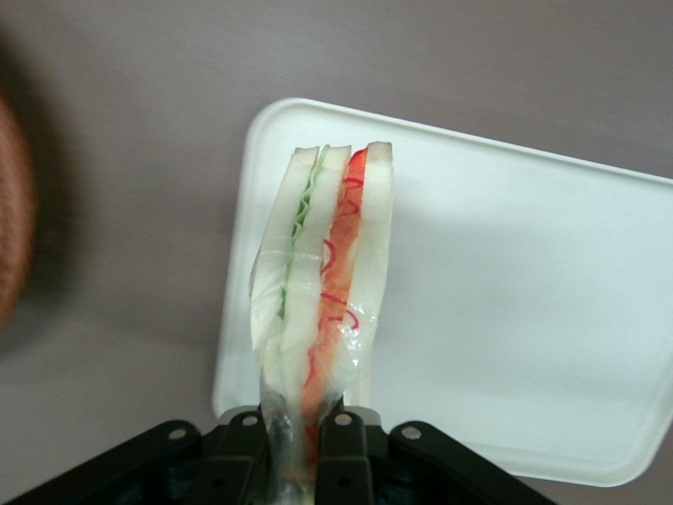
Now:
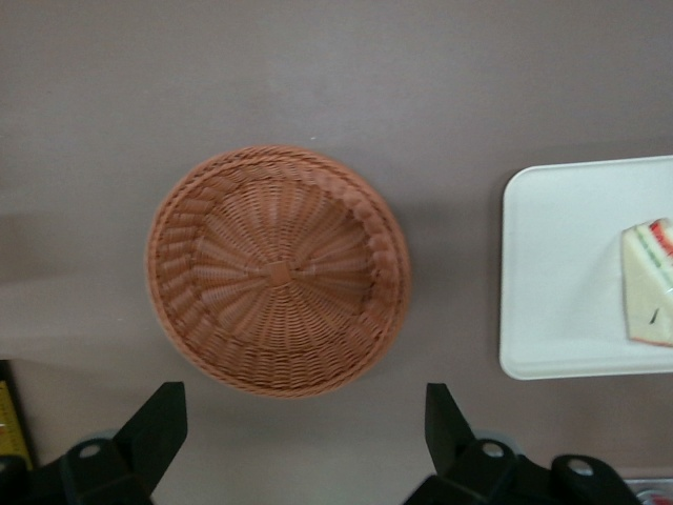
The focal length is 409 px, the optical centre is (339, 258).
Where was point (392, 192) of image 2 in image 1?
[72, 83]
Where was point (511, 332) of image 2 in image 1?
[246, 366]
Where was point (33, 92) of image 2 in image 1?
out of view
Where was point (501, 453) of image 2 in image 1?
on the gripper
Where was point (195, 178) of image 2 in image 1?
out of view
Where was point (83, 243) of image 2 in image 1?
out of view
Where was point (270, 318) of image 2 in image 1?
out of view
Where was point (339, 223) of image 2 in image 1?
out of view
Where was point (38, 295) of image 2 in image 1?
out of view
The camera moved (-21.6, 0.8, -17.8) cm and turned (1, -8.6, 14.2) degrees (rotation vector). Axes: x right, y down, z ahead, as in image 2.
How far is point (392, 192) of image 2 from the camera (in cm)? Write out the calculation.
Same point in image 1: (72, 83)
Lens distortion: small
Without the rotation = (72, 83) rotated by (-1, 8.6, -14.2) degrees = (123, 163)
Shift in x = 123 - 392 = -269 px
Pixels from centre = 123 - 339 = -216 px
Depth = (focal length * move right - pixels from centre * move ahead) / shift = (409 * (-21.6) - (-216) * (-17.8)) / (-269) = (-8834.4 - 3844.8) / (-269) = -12679.2 / (-269) = 47.1 cm
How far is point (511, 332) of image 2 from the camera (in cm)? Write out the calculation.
Same point in image 1: (246, 366)
Lens distortion: small
Without the rotation = (246, 366) rotated by (-1, 8.6, -14.2) degrees = (338, 383)
Shift in x = 338 - 511 = -173 px
Pixels from centre = 338 - 339 = -1 px
Depth = (focal length * move right - pixels from centre * move ahead) / shift = (409 * (-21.6) - (-1) * (-17.8)) / (-173) = (-8834.4 - 17.8) / (-173) = -8852.2 / (-173) = 51.2 cm
